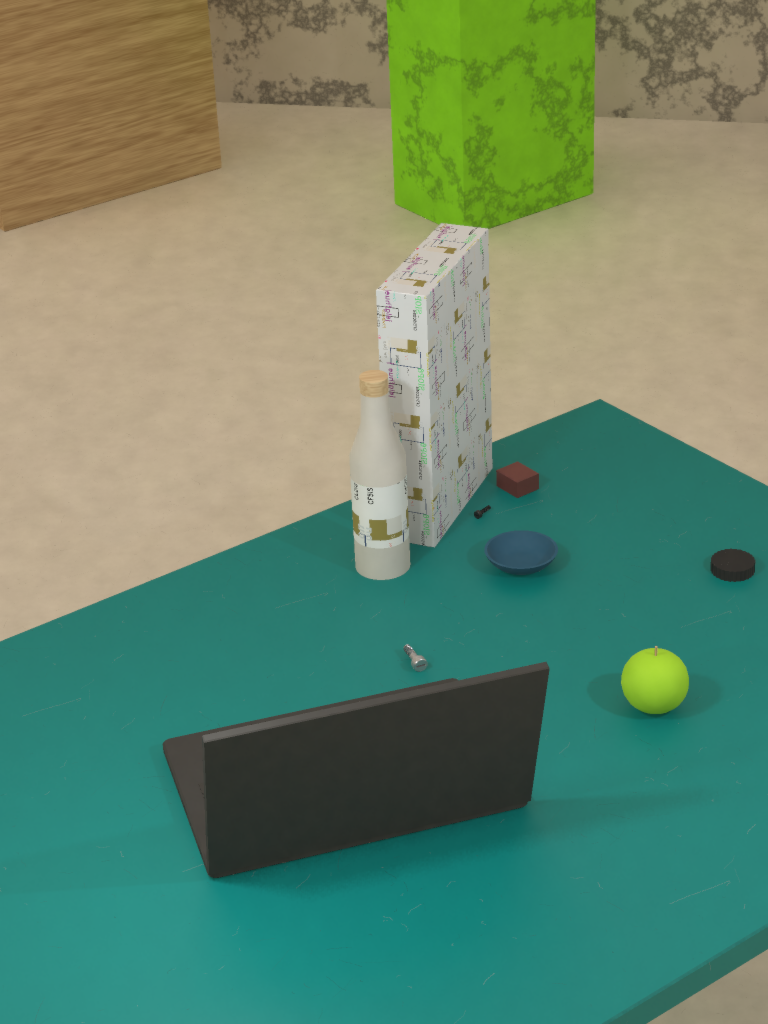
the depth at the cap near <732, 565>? approx. 220 cm
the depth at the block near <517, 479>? approx. 236 cm
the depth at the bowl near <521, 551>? approx. 226 cm
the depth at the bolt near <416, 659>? approx. 207 cm
